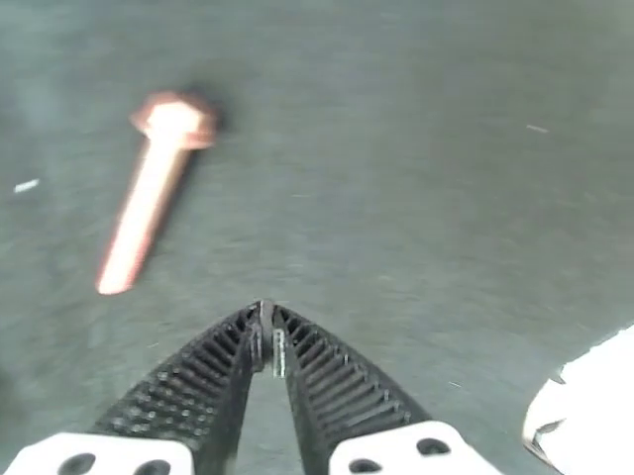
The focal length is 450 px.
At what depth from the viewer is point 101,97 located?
129mm

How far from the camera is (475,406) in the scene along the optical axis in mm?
247

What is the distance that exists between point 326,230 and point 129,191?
0.07 m

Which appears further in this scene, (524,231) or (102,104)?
(524,231)

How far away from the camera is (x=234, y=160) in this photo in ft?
0.48

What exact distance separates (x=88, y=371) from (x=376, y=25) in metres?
0.17

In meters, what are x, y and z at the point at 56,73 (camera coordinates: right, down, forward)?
(-0.069, -0.044, 0.124)

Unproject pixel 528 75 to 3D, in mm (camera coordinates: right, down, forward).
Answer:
(72, -51, 146)

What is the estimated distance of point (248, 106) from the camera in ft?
0.45

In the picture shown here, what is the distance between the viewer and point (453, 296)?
19.8 centimetres

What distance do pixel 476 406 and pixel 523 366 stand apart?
34mm

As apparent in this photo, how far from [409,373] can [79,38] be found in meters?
0.19

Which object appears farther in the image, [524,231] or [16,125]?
[524,231]

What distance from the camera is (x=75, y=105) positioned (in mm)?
129

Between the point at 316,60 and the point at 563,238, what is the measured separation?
0.13 meters

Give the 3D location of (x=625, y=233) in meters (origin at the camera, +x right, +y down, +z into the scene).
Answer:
(0.136, 0.000, 0.193)

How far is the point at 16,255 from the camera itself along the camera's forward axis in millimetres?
151

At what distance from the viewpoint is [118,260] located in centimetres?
15.8

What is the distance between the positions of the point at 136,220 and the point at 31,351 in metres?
0.07

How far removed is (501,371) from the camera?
0.770 feet
